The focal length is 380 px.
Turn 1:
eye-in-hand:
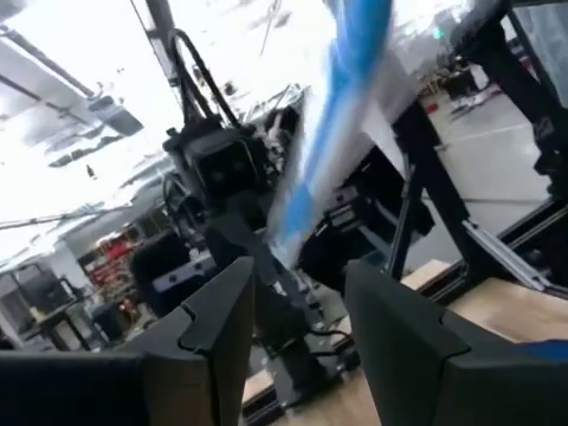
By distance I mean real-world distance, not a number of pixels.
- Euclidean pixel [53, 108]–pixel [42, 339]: 3.1 meters
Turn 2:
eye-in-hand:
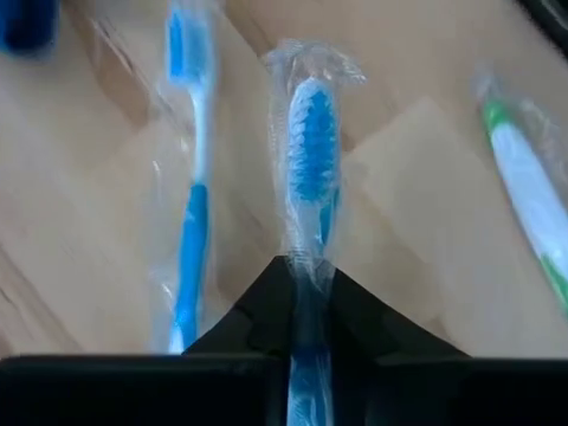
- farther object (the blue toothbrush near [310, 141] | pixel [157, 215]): pixel [157, 215]
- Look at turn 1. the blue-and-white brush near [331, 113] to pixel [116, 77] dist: 4.2 meters
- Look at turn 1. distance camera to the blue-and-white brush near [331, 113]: 0.1 meters
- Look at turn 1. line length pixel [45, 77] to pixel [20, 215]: 2.2 meters
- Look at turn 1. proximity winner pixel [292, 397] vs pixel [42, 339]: pixel [292, 397]
